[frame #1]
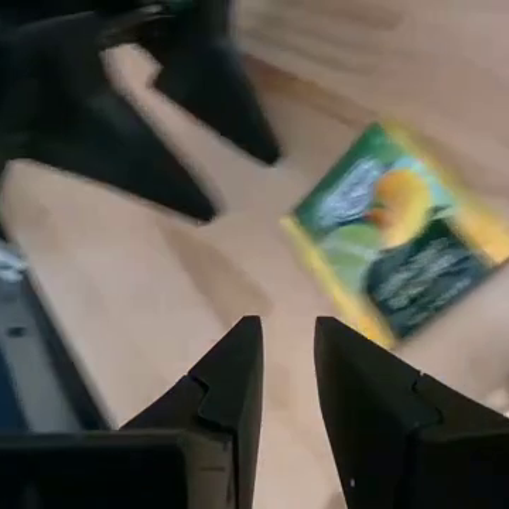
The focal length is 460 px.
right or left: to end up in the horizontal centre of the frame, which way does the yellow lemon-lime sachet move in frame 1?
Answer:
Left
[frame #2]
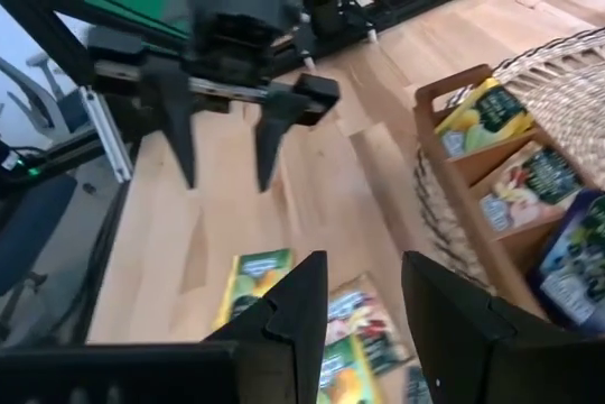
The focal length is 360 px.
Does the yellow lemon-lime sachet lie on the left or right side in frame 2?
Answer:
Right
